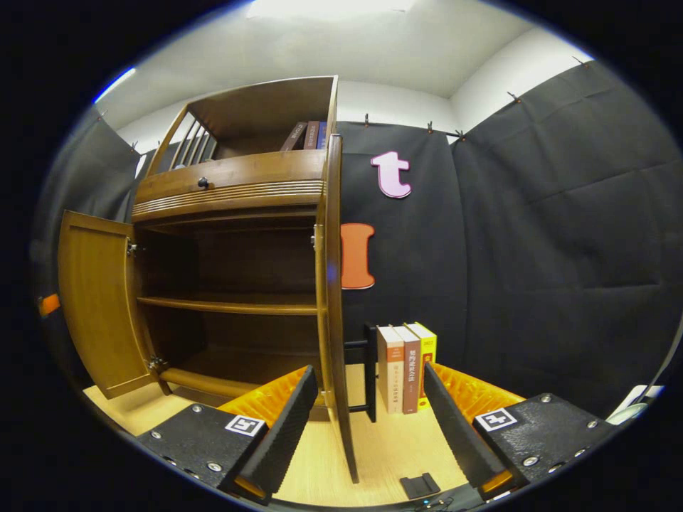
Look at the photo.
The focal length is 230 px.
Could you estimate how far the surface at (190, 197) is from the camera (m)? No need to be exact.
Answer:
0.46 m.
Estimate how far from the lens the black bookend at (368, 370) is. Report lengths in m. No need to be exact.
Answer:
About 0.20 m from the camera.
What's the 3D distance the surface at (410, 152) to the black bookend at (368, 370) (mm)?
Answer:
It comes to 1234 mm.
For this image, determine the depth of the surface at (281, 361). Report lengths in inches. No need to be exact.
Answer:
Maybe 28 in.
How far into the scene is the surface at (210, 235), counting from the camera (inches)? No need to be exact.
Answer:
32 in, roughly.
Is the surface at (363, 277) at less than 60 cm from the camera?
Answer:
no
